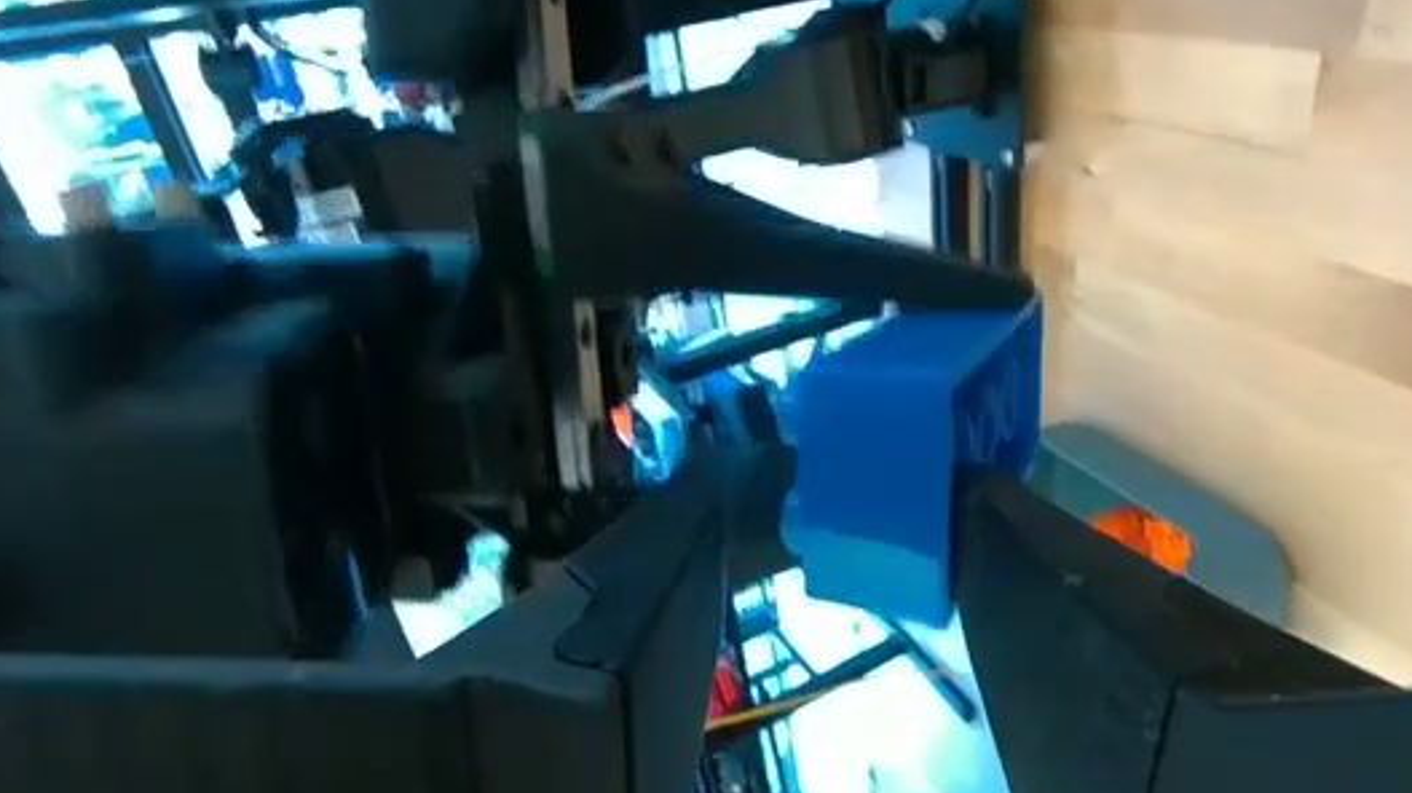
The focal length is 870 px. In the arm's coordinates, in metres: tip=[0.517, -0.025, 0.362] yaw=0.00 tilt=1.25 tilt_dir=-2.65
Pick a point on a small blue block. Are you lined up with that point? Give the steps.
Small blue block: pixel (920, 397)
Spot straight below the gripper: (863, 494)
Offset right in the picture ≈ -0.005 m (as if seen from straight overhead; perspective puts the point's pixel right of the landing spot)
Offset up in the picture ≈ 0.010 m
Picture right, in the arm's axes = (cos(yaw), sin(yaw)) = (cos(0.00), sin(0.00)) = (1.000, 0.000)
Picture up, in the arm's axes = (-sin(yaw), cos(yaw)) = (0.000, 1.000)
Move = offset right × picture right + offset up × picture up = -0.005 × (1.000, 0.000) + 0.010 × (0.000, 1.000) = (-0.005, 0.010) m
New position = tip + move = (0.517, -0.025) + (-0.005, 0.010) = (0.512, -0.015) m
Length of the move = √((-0.005)² + 0.010²) = 0.011 m
Lined up (within 0.02 m)? 0.011 < 0.02, so yes
